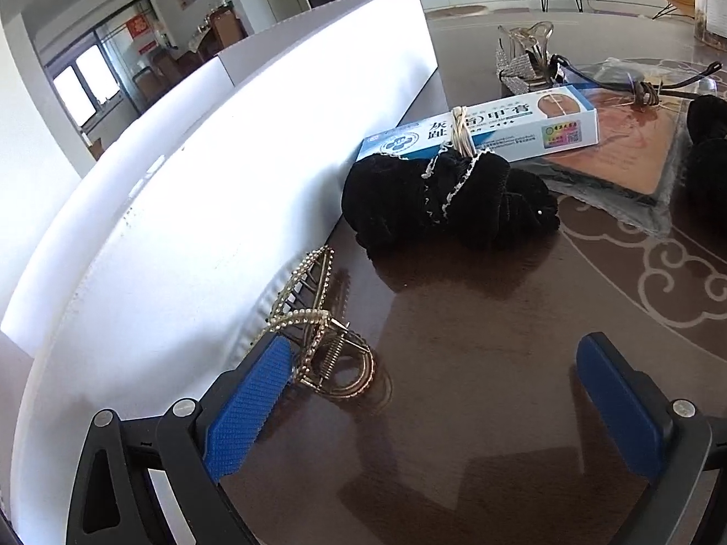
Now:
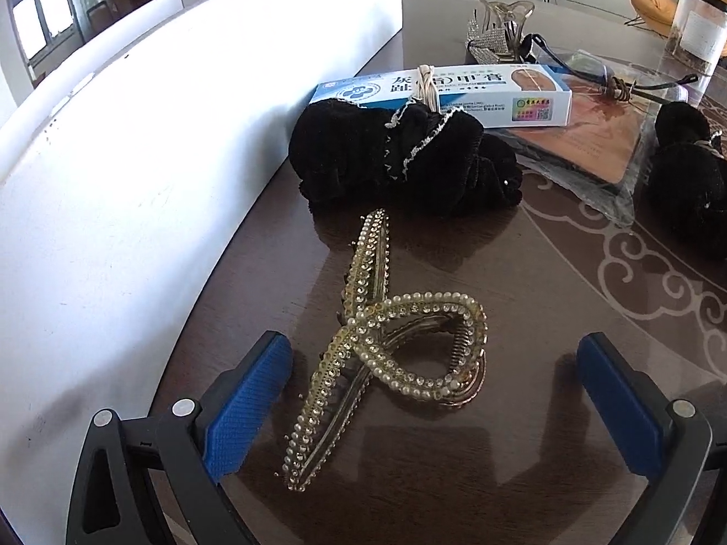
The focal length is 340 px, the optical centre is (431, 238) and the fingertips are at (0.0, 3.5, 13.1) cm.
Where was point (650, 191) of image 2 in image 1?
[687, 194]
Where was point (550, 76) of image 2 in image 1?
[575, 97]
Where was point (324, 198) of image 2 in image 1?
[378, 246]
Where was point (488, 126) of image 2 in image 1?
[524, 158]
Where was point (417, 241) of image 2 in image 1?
[469, 275]
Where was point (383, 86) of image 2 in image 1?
[421, 134]
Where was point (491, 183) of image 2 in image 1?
[525, 215]
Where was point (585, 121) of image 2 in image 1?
[617, 134]
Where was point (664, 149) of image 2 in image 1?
[697, 148]
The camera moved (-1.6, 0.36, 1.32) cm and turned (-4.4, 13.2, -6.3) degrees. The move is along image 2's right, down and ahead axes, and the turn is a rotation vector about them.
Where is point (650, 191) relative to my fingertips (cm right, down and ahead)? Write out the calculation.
Same point in image 1: (687, 194)
Lens distortion: too large to triangulate
Depth: about 15.9 cm
Right of the camera: about 12.1 cm
Down from the camera: about -2.6 cm
Offset = (right, down, depth) - fingertips = (12.1, -2.6, 15.9) - (0.0, 3.5, 13.1) = (12.1, -6.1, 2.8) cm
Between the fingers? no
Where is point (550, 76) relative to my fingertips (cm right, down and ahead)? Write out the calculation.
Same point in image 1: (575, 97)
Lens distortion: too large to triangulate
Depth: about 17.2 cm
Right of the camera: about 6.9 cm
Down from the camera: about -9.3 cm
Offset = (right, down, depth) - fingertips = (6.9, -9.3, 17.2) - (0.0, 3.5, 13.1) = (6.9, -12.8, 4.1) cm
Between the fingers? no
